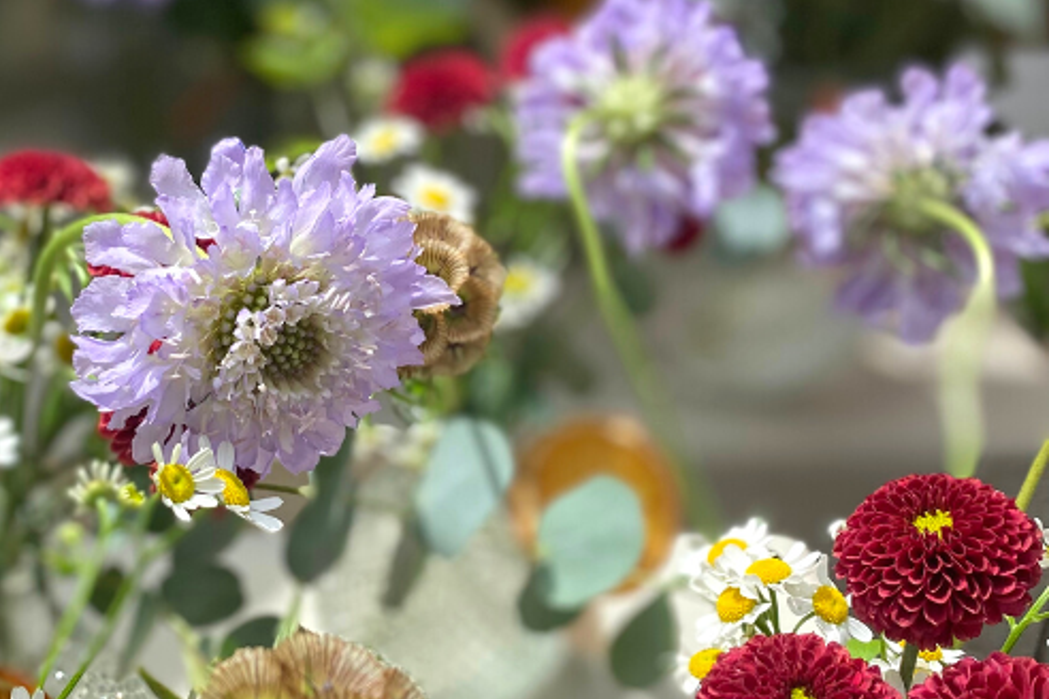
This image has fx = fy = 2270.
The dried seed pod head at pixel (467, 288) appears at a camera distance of 40.0 centimetres.
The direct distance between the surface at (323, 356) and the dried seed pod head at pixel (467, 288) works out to 4.8 centimetres.
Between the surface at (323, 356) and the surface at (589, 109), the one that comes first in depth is the surface at (323, 356).
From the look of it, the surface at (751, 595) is 37.7 centimetres from the camera.
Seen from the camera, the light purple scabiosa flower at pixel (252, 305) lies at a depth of 35.8 centimetres.
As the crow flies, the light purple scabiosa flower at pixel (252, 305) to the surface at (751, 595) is 9.7 centimetres.
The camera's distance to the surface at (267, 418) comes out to 36.3 centimetres.
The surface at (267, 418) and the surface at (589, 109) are 14.9 centimetres apart.
